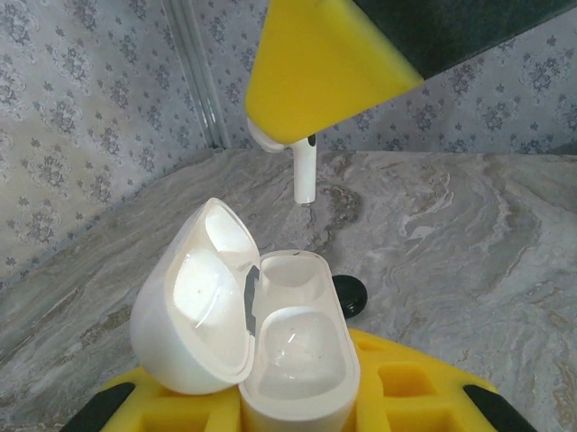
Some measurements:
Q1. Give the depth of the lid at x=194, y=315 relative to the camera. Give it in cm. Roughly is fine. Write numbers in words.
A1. six centimetres

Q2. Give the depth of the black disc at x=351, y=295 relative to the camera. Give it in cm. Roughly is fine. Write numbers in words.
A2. thirty-four centimetres

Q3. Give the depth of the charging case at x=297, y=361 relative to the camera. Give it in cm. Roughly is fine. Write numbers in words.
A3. six centimetres

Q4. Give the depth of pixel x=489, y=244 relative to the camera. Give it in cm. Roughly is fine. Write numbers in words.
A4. thirty-nine centimetres

